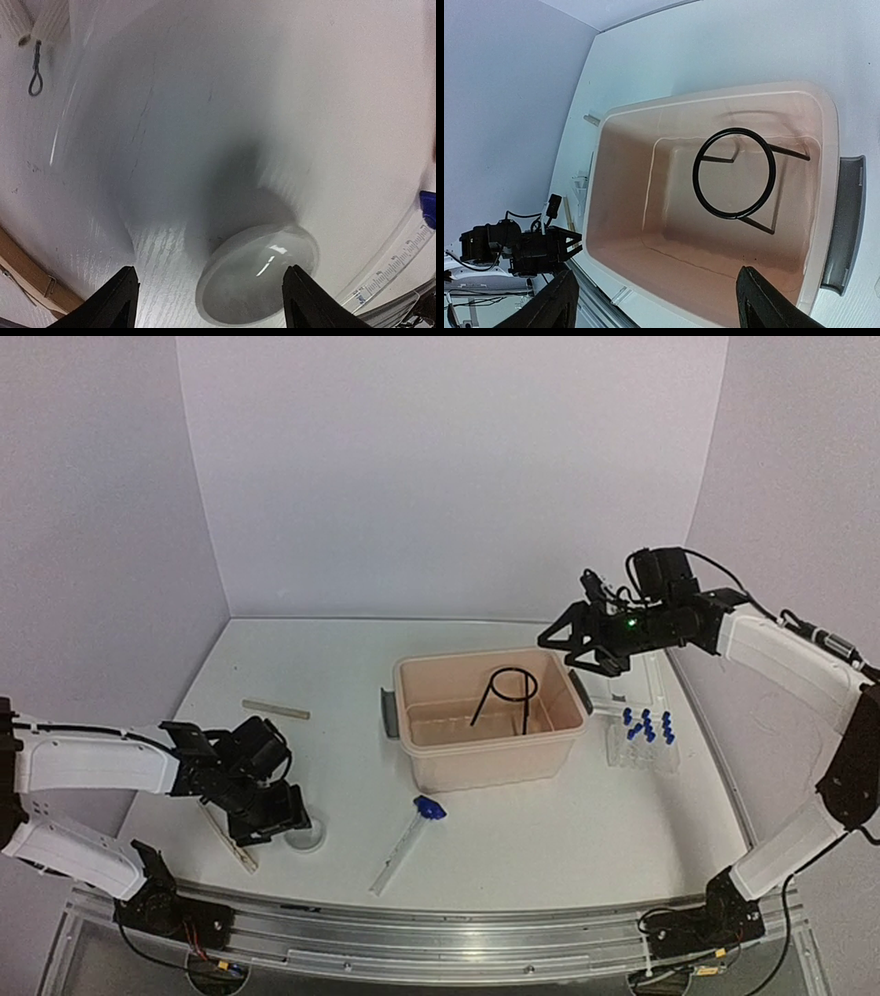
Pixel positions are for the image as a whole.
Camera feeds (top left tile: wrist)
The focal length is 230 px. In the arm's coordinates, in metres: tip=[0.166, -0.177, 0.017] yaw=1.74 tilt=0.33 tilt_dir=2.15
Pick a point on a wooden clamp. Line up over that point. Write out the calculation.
Wooden clamp: at (27, 273)
Spot straight below the gripper: (200, 256)
Error right in the image ≈ -0.091 m
Error up in the image ≈ -0.001 m
Image right, in the arm's axes = (cos(yaw), sin(yaw)) = (cos(1.74), sin(1.74)) = (-0.168, 0.986)
Image up, in the arm's axes = (-sin(yaw), cos(yaw)) = (-0.986, -0.168)
Move = error right · image right + error up · image up = -0.091 · (-0.168, 0.986) + (-0.001) · (-0.986, -0.168) = (0.016, -0.090) m
New position = tip + move = (0.166, -0.177) + (0.016, -0.090) = (0.182, -0.267) m
Length of the move = √(0.016² + (-0.090)²) = 0.091 m
Lined up already (within 0.02 m)? 0.091 ≥ 0.02, so no
